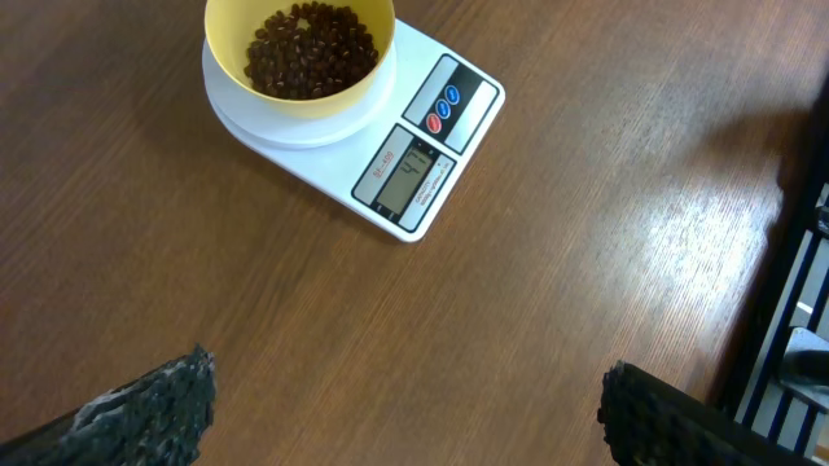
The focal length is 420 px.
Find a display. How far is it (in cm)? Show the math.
Position in the image: (416, 163)
Edge pixels: (387, 207), (422, 153)
Size in the image = √((422 - 387)² + (207 - 153)²) = 64 px
Real size ≈ 5.0 cm
Depth = focal length × real size / size in the image = 420 × 5.0 / 64 = 32.8 cm
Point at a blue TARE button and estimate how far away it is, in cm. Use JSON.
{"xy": [454, 96], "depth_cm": 33.4}
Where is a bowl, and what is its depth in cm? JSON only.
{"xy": [231, 33], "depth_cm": 28.3}
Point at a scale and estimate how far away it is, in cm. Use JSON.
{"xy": [381, 154], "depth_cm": 31.8}
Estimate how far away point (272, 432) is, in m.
0.294
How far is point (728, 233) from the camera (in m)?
0.350
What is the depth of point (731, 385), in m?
0.320
